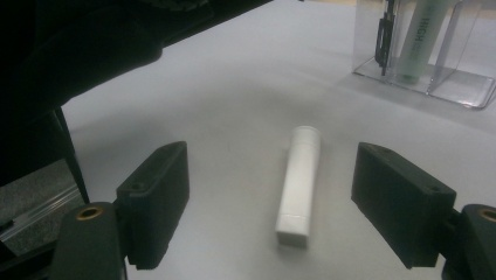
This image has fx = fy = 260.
If this photo were flipped left-to-right, would the white tube near (295,210) appear to the right or left of the pale green tube near (420,43)? Right
A point further along the ray from the white tube near (295,210) past the pale green tube near (420,43) lies on which side of the pale green tube near (420,43), left or right? Right
If the image is revealed gradually from the bottom up, which of the white tube near (295,210) or the pale green tube near (420,43) appears last? The pale green tube
